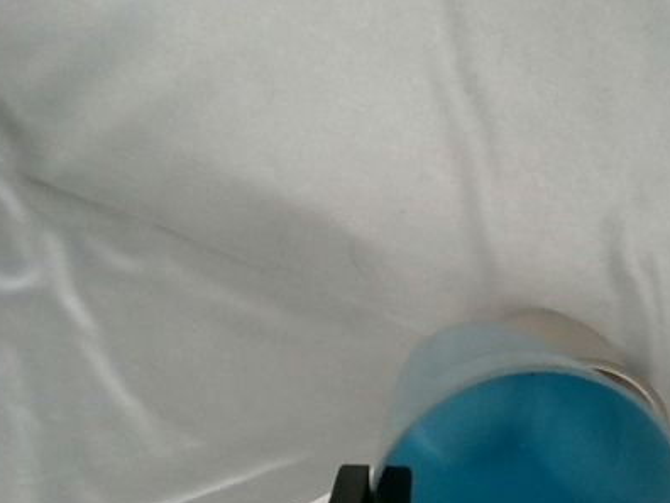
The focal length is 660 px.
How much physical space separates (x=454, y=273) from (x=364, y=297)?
0.05 metres

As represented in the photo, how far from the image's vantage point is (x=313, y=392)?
1.264 feet

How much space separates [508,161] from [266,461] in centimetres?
22.6

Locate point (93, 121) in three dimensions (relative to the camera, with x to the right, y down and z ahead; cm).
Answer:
(-12.5, -6.8, 36.2)

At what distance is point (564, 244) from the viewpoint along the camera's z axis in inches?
13.93

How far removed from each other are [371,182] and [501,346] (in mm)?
150

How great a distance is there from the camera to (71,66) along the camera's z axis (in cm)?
35.7

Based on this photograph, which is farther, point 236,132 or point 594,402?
point 236,132

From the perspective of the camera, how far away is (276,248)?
14.51 inches

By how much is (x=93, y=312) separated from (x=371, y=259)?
15.9cm

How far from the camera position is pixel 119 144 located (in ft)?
1.19

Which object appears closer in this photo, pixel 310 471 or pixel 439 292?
pixel 439 292

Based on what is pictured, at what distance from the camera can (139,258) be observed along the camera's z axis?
1.234 feet

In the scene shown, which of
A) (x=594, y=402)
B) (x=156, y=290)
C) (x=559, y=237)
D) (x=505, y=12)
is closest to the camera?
(x=594, y=402)

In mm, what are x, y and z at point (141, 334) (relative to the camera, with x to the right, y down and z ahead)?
(-109, 47, 386)

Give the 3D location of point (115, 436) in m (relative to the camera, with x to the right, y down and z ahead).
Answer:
(-0.128, 0.109, 0.401)

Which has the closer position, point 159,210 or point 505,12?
point 505,12

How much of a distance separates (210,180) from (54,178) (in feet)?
0.27

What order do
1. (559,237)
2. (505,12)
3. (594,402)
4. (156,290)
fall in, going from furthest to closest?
(156,290) > (559,237) > (505,12) > (594,402)

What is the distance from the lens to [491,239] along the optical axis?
35.7cm

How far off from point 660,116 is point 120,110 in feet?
0.94

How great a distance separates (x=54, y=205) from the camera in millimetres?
373

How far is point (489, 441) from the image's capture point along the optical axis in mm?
234
